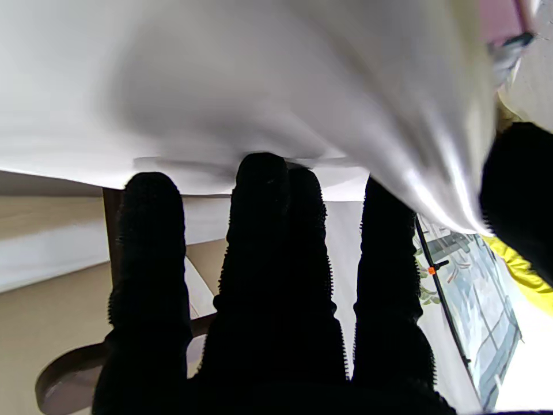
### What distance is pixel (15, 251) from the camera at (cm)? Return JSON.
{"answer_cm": 35.3}

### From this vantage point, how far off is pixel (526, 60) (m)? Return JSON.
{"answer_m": 0.272}

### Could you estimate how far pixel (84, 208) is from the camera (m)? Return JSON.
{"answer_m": 0.401}

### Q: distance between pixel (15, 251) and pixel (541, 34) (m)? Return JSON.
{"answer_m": 0.543}

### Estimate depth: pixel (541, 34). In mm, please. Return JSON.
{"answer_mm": 236}

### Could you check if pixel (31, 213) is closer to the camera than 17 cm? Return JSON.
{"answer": false}

